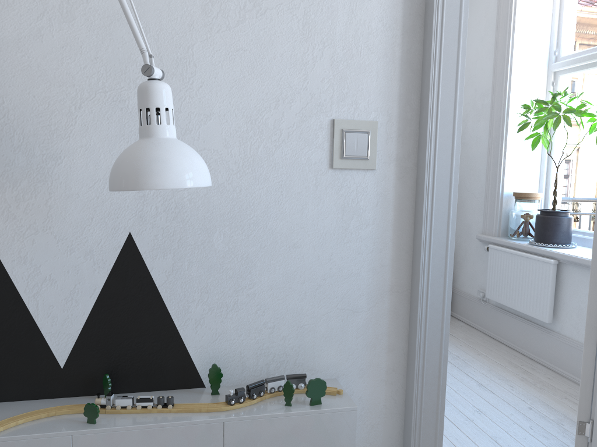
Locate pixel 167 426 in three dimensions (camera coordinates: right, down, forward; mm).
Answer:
(-296, 449, 1166)

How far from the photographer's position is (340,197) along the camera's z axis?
1.38 m

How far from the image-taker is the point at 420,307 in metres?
1.42

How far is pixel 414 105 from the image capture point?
4.60 feet

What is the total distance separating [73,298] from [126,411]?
0.98ft

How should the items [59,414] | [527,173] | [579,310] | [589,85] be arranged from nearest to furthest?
[59,414] < [579,310] < [589,85] < [527,173]

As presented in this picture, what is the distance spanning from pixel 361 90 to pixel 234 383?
85 cm

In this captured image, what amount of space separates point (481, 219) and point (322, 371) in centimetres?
295

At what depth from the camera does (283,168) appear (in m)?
1.34

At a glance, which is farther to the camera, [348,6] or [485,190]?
[485,190]

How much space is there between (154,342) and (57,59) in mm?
716

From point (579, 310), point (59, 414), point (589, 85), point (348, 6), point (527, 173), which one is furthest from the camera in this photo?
point (527, 173)

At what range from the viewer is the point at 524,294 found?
3.40m

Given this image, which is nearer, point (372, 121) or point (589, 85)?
point (372, 121)

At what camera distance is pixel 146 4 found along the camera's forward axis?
1.22m

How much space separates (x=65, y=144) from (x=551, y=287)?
9.60ft

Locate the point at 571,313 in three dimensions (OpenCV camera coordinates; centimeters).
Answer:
(164, 51, 310)

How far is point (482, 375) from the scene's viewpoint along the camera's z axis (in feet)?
10.2

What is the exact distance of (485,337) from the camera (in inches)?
150

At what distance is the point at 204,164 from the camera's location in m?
1.03

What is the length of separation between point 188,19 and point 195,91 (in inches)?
6.7

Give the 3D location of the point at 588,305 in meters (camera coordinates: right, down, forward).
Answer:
(1.06, 0.28, 1.88)

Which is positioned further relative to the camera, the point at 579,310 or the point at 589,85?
the point at 589,85
